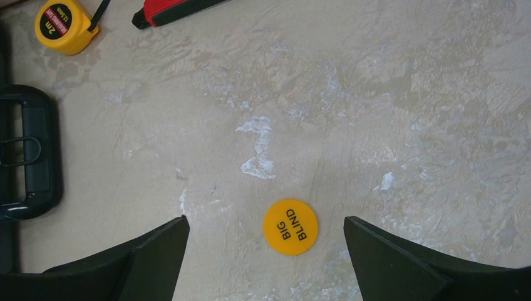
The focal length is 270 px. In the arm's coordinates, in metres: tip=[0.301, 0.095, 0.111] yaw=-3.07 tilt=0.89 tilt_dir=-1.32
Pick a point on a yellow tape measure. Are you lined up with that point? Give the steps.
Yellow tape measure: pixel (67, 29)
Where the gripper would land if lowered vertically: (290, 209)
Offset right in the picture ≈ -0.226 m
Offset up in the picture ≈ 0.184 m
Picture right, in the arm's axes = (cos(yaw), sin(yaw)) = (cos(-3.07), sin(-3.07)) = (-0.997, -0.072)
Picture up, in the arm's axes = (-sin(yaw), cos(yaw)) = (0.072, -0.997)
Move = offset right × picture right + offset up × picture up = -0.226 × (-0.997, -0.072) + 0.184 × (0.072, -0.997) = (0.239, -0.167) m
Goal = tip + move = (0.301, 0.095) + (0.239, -0.167) = (0.540, -0.072) m
Length of the move = √(0.239² + (-0.167)²) = 0.292 m
Lined up (within 0.02 m)? 0.292 ≥ 0.02, so no
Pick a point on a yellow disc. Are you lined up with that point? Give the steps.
Yellow disc: pixel (290, 219)
Where the gripper would land if lowered vertically: (290, 209)
Offset right in the picture ≈ -0.001 m
Offset up in the picture ≈ -0.009 m
Picture right, in the arm's axes = (cos(yaw), sin(yaw)) = (cos(-3.07), sin(-3.07)) = (-0.997, -0.072)
Picture up, in the arm's axes = (-sin(yaw), cos(yaw)) = (0.072, -0.997)
Move = offset right × picture right + offset up × picture up = -0.001 × (-0.997, -0.072) + (-0.009) × (0.072, -0.997) = (0.000, 0.009) m
Goal = tip + move = (0.301, 0.095) + (0.000, 0.009) = (0.301, 0.104) m
Length of the move = √(0.000² + 0.009²) = 0.009 m
Lined up (within 0.02 m)? 0.009 < 0.02, so yes
